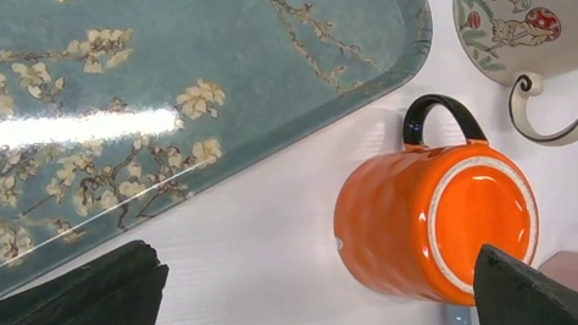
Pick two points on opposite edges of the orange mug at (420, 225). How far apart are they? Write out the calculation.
Physical size ≈ 10.8 cm
Opposite edges: (359, 280), (501, 155)
Apparent size = √((501 − 359)² + (280 − 155)²) = 189 px
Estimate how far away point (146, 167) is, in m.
0.275
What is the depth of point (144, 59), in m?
0.275
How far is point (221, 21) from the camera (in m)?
0.293
